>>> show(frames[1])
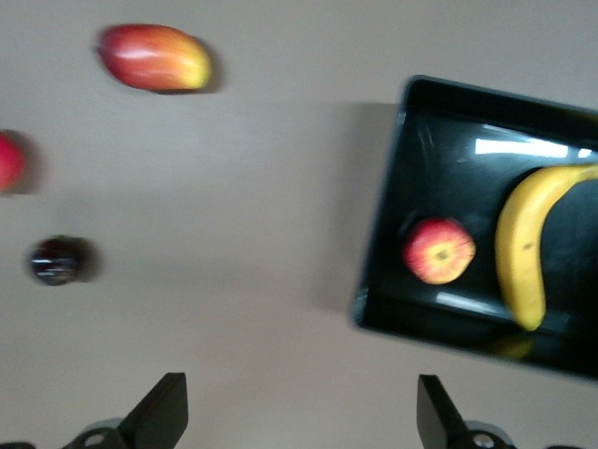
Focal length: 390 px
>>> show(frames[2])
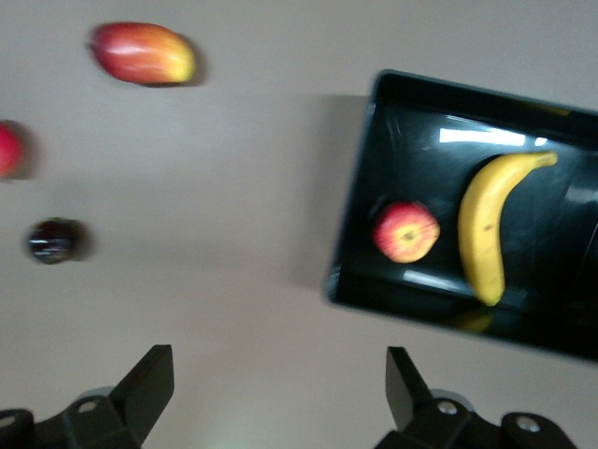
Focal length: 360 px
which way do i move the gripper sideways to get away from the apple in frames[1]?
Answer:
left
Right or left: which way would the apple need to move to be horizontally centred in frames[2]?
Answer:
left
